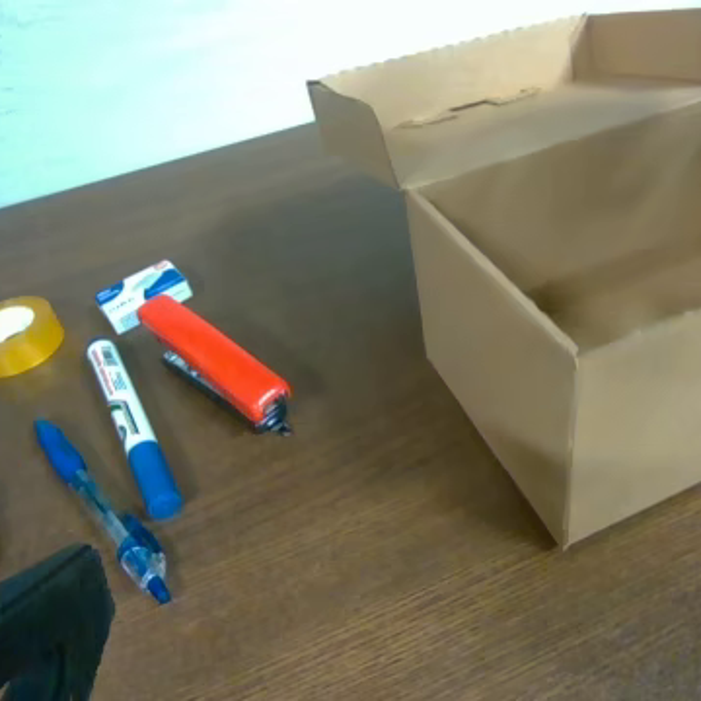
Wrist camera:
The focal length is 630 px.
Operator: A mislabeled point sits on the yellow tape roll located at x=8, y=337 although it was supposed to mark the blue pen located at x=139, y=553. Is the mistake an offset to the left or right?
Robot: Left.
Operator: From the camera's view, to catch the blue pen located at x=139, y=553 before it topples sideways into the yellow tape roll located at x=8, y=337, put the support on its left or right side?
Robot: Left.
